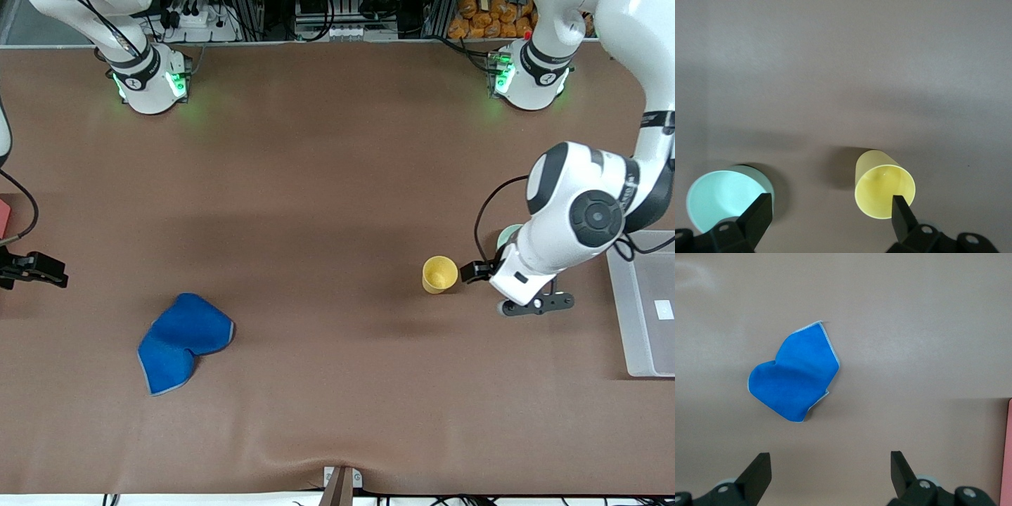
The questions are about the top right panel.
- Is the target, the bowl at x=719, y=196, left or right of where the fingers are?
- Looks like left.
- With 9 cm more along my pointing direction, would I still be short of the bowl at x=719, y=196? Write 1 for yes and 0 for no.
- 1
